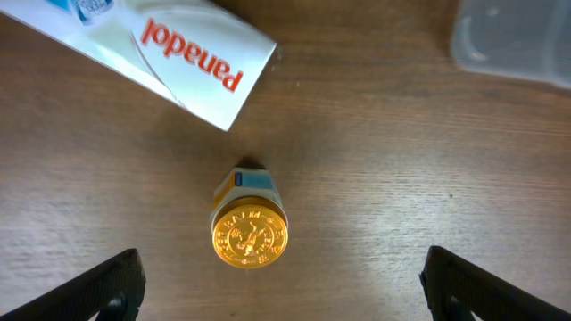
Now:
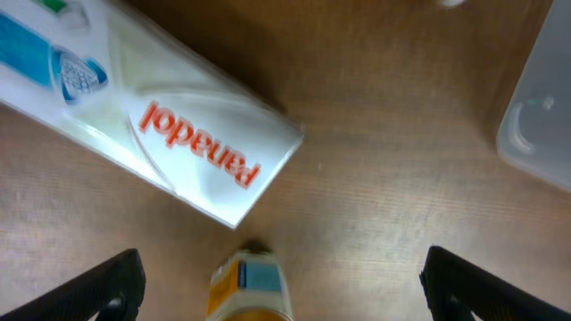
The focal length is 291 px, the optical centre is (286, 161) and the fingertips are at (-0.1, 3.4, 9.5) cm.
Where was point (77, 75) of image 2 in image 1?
[89, 0]
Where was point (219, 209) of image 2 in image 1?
[212, 113]
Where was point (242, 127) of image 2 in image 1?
[224, 37]
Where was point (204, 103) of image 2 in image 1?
[192, 18]
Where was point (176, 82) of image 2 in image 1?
[167, 1]
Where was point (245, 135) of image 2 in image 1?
[228, 44]
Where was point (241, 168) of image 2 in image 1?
[226, 74]
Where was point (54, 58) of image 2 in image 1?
out of view
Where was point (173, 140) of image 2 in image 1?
[169, 52]
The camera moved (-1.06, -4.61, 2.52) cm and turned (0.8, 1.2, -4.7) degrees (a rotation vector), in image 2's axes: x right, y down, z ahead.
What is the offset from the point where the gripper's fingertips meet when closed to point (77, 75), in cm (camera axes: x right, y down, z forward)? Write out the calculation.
In image 1: (89, 0)
Lens distortion: small
Corrected for the turn = (89, 0) rotated by (-0.8, -1.2, 4.7) degrees = (95, -13)
Parallax in y = -13 - 75 = -88 px
Pixels from centre = -13 - 161 = -174 px
Depth = (focal length * move down - pixels from centre * move ahead) / parallax = (291 * (-4.61) - (-174) * 2.52) / (-88) = (-1341.51 - (-438.48)) / (-88) = -903.03 / (-88) = 10.3 cm
Right of the camera = (x - centre x) * depth / focal length = (77 - 286) * 10.3 / 291 = -7.4 cm
Down from the camera = (y - centre y) * depth / focal length = (75 - 161) * 10.3 / 291 = -3.0 cm
From the fingertips = (right, down, depth) - fingertips = (-7.4, -3.0, 10.3) - (-0.1, 3.4, 9.5) = (-7.3, -6.4, 0.8) cm
Would closing now pinch that exact spot? no
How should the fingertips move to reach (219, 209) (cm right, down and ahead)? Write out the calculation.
In image 1: (212, 113)
Lens distortion: small
Corrected for the turn = (212, 113) rotated by (-0.8, -1.2, 4.7) degrees = (210, 111)
Parallax in y = 111 - 209 = -98 px
Pixels from centre = 111 - 161 = -50 px
Depth = (focal length * move down - pixels from centre * move ahead) / parallax = (291 * (-4.61) - (-50) * 2.52) / (-98) = (-1341.51 - (-126)) / (-98) = -1215.51 / (-98) = 12.4 cm
Right of the camera = (x - centre x) * depth / focal length = (219 - 286) * 12.4 / 291 = -2.9 cm
Down from the camera = (y - centre y) * depth / focal length = (209 - 161) * 12.4 / 291 = 2.0 cm
From the fingertips = (right, down, depth) - fingertips = (-2.9, 2.0, 12.4) - (-0.1, 3.4, 9.5) = (-2.8, -1.4, 2.9) cm
Would closing now pinch that exact spot? no
